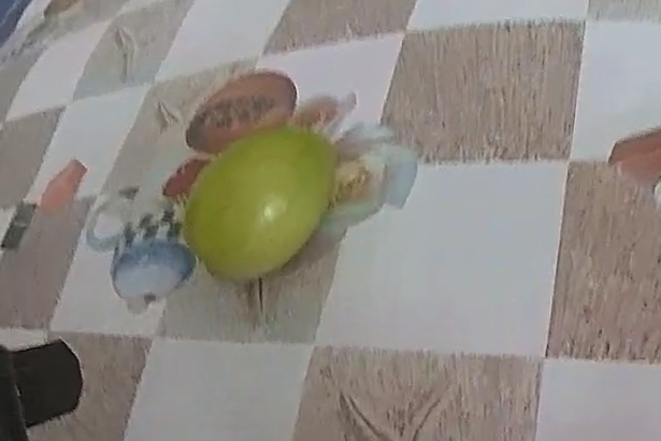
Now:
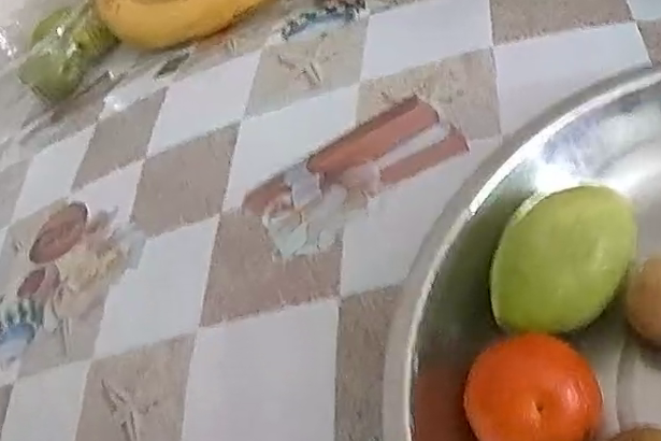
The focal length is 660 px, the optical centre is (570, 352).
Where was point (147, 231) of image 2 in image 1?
[420, 151]
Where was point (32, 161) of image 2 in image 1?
[195, 1]
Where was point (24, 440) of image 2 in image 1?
out of view
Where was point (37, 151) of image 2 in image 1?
out of view
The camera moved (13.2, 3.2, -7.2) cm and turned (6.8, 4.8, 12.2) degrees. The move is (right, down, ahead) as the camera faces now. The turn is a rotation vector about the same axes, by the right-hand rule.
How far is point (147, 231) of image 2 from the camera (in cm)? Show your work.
In image 1: (420, 151)
Lens distortion: too large to triangulate
Depth ≈ 26.8 cm
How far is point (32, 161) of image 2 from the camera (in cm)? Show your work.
In image 1: (195, 1)
Lens distortion: too large to triangulate
Depth ≈ 32.7 cm
